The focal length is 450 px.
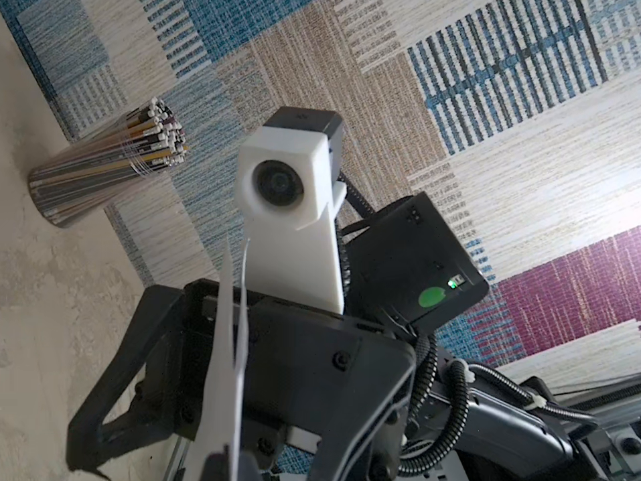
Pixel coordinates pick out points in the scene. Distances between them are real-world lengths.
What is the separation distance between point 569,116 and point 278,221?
647mm

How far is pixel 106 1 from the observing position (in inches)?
24.91

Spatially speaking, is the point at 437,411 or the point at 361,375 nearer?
the point at 361,375

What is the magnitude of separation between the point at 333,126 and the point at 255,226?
0.05 metres

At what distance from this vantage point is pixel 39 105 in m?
0.58

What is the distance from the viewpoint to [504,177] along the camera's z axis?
72.4 centimetres

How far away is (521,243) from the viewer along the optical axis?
2.471 ft

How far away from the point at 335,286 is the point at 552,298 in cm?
67.1

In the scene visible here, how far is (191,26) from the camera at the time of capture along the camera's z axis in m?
0.65

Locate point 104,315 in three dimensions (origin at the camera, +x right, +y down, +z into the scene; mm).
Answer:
(-288, 93, 554)

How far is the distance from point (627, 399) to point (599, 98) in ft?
1.43

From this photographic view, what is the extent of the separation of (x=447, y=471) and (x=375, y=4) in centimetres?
55.4

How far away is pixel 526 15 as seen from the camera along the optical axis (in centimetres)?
66.6

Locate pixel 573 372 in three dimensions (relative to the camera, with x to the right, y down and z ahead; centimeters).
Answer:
(38.3, 19.3, 81.8)

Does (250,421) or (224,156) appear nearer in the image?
(250,421)

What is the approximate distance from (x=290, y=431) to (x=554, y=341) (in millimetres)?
703

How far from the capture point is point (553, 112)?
702mm

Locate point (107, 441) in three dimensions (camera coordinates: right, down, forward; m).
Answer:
(-0.076, 0.067, 0.151)

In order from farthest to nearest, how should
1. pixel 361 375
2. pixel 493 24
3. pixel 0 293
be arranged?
1. pixel 493 24
2. pixel 0 293
3. pixel 361 375

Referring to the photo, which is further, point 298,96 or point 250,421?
point 298,96

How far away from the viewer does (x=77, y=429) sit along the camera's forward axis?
136mm

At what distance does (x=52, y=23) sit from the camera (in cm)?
63.6

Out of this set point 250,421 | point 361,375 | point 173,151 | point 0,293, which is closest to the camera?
point 361,375
